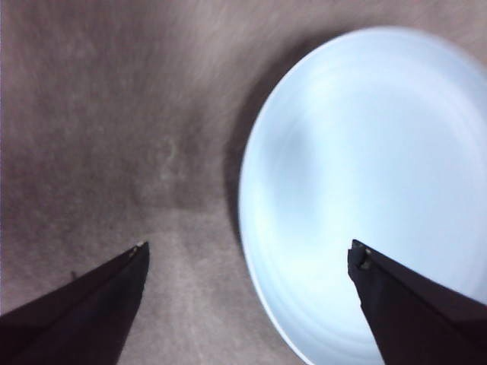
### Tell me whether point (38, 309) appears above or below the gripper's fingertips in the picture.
Below.

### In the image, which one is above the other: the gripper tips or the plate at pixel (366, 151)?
The plate at pixel (366, 151).

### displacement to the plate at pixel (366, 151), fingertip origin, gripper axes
Right: 7.0 cm, then up: 1.6 cm, then forward: 8.7 cm.

